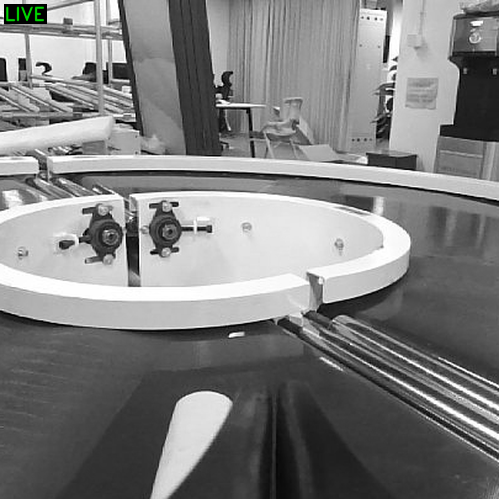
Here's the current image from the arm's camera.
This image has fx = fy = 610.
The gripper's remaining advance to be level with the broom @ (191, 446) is 0.18 m.
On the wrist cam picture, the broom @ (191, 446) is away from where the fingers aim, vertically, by 0.14 m down.
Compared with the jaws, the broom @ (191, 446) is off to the left.
